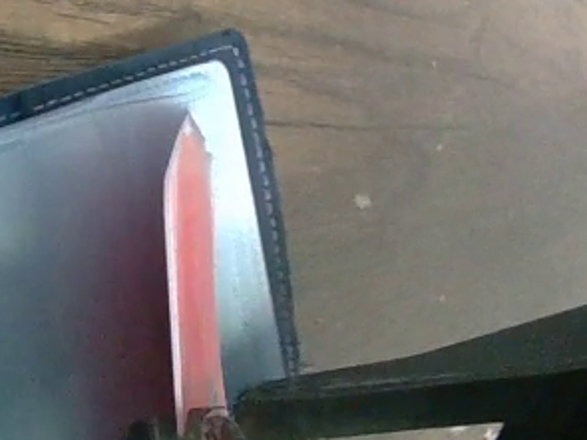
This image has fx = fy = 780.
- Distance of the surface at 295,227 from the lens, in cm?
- Approx. 18.6 cm
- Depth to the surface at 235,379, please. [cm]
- Approx. 14.6 cm
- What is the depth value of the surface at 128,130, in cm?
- Approx. 12.7 cm
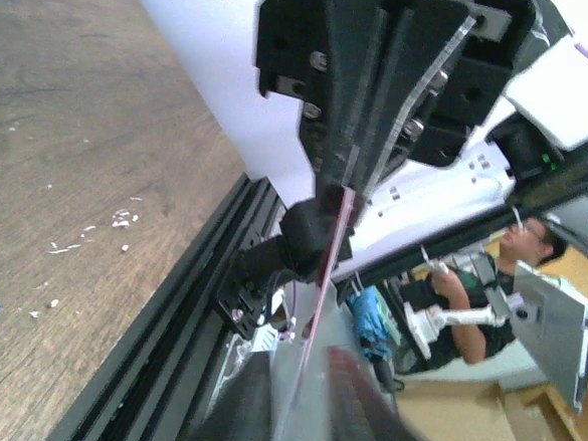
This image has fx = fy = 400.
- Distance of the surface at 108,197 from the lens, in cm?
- Approx. 36.0 cm
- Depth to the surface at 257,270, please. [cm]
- Approx. 48.1 cm
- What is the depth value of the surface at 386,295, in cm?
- Approx. 133.1 cm
